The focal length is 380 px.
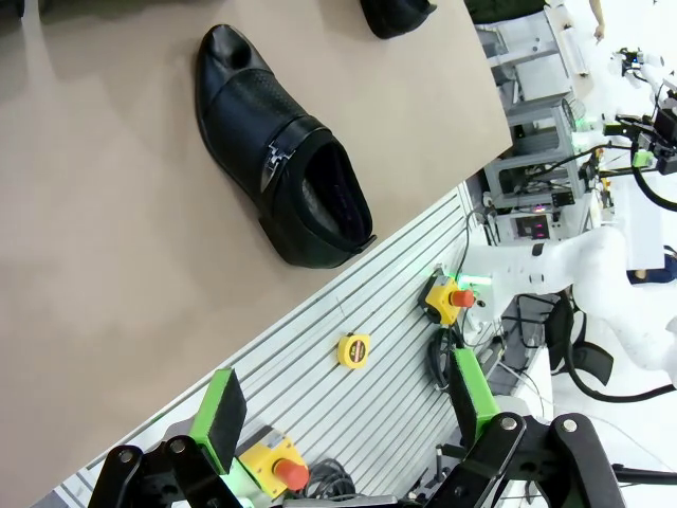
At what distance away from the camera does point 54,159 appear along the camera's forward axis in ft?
0.817

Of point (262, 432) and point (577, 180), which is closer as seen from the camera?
point (262, 432)

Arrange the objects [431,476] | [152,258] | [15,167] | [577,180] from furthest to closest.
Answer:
[577,180] → [431,476] → [152,258] → [15,167]

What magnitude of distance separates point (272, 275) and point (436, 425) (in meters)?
0.673

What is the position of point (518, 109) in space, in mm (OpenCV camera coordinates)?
(1281, -1091, 2442)

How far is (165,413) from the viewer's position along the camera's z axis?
44.0 cm

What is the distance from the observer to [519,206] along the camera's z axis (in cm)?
259.9

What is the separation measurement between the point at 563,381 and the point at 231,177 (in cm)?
314.0

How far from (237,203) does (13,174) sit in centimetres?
22.1

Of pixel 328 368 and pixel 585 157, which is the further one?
pixel 585 157

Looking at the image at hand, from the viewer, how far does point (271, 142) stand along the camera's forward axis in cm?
32.2

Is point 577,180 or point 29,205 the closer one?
point 29,205

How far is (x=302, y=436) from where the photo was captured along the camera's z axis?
0.589 m

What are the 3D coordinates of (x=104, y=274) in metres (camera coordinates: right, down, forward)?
(-0.200, 0.012, 0.283)

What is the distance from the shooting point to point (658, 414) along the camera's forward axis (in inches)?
75.47

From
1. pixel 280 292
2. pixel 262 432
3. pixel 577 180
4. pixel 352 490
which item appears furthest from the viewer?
pixel 577 180

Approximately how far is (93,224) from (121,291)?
0.203 ft

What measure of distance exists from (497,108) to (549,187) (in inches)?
76.14

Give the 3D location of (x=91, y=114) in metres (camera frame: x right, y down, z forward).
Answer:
(-0.218, -0.127, 0.269)

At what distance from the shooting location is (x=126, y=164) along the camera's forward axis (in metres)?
0.296

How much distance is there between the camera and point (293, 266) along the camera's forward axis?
16.59 inches

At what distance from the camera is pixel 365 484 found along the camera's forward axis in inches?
27.28

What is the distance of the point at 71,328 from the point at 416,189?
0.496 meters
